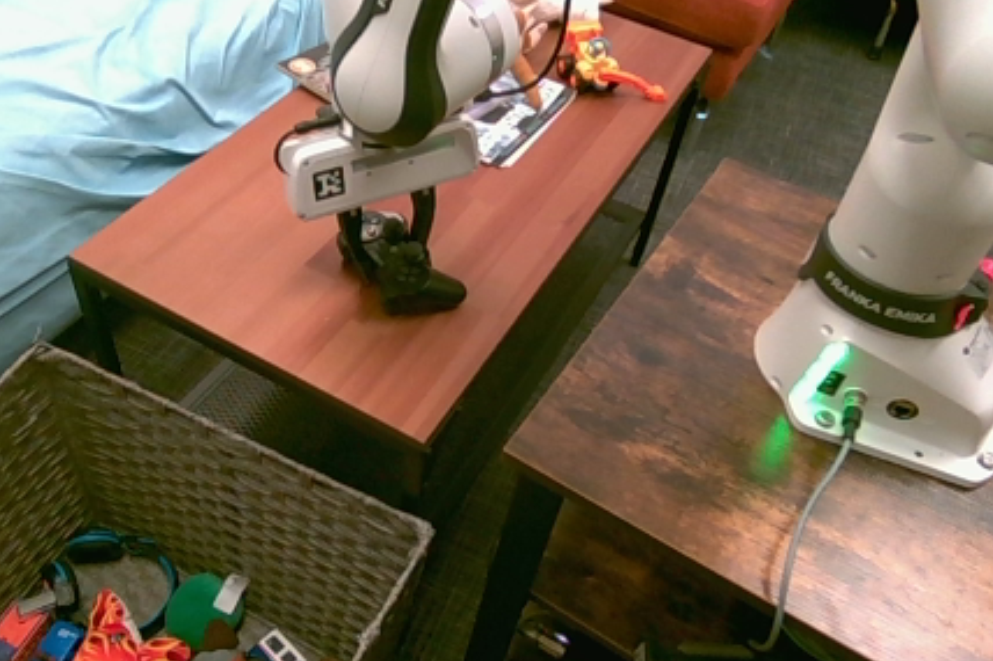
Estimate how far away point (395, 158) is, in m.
0.888
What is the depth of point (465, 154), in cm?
91.8
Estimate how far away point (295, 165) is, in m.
0.846
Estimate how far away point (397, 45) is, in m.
0.668
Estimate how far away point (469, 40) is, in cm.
70.9
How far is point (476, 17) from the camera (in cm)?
72.3
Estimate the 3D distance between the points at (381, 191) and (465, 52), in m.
0.227
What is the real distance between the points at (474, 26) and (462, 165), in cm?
22.0
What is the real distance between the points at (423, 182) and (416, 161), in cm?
2.6
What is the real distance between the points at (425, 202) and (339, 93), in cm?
16.3
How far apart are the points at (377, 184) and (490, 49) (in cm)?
20.8
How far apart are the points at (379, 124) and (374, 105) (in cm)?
1.6
